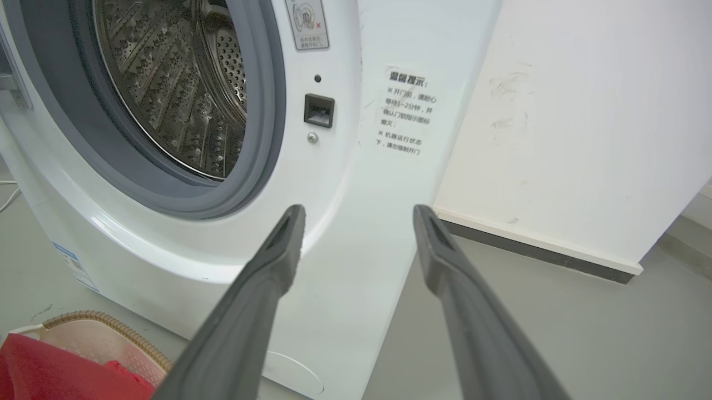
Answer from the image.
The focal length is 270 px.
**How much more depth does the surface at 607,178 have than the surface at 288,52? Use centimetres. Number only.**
48.3

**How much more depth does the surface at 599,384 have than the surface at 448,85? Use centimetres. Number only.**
37.1

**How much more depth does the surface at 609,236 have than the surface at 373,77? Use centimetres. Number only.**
57.1

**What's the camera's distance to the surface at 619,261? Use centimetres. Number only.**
75.6

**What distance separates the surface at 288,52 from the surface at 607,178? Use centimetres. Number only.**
84.2

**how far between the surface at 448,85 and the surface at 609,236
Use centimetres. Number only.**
89.1

